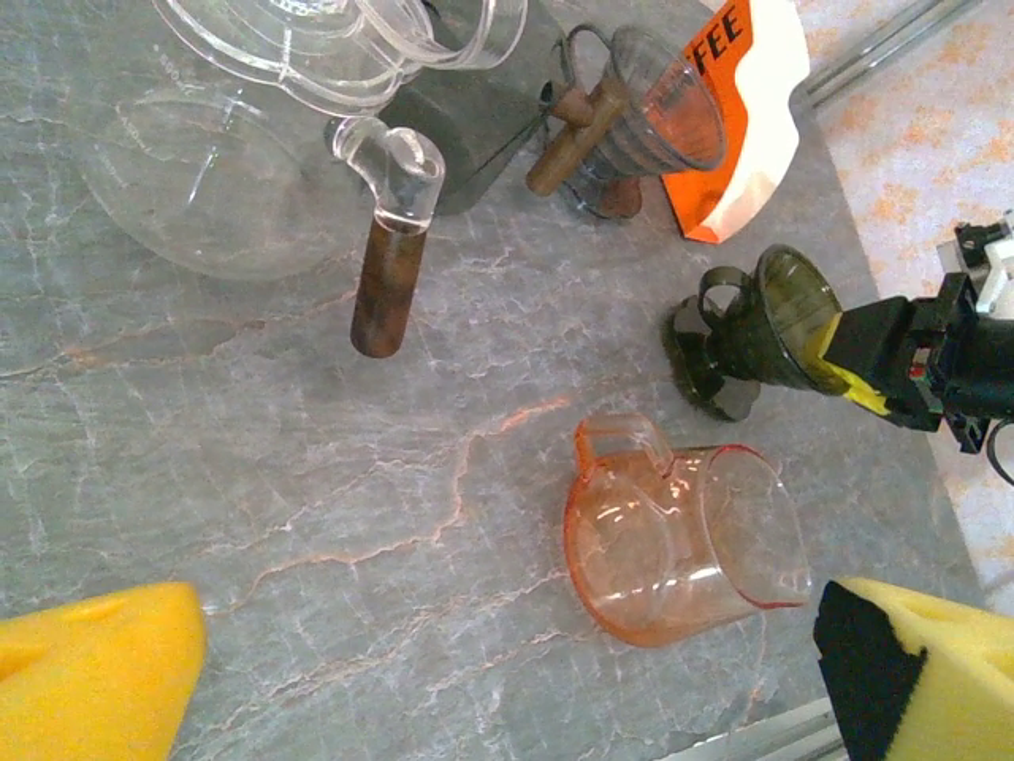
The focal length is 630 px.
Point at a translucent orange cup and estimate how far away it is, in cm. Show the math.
Location: (682, 547)
Endpoints: (645, 418), (707, 628)
Span in pixels = sqrt((707 - 645)**2 + (628 - 418)**2) = 219 px
Actual span ~ 9.9 cm
Depth = focal length * actual span / span in pixels = 630 * 9.9 / 219 = 28.5 cm
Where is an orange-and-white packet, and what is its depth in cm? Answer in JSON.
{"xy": [737, 119], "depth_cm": 44.1}
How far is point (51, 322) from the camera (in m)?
0.223
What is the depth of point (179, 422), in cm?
23.7
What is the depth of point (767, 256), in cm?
39.6
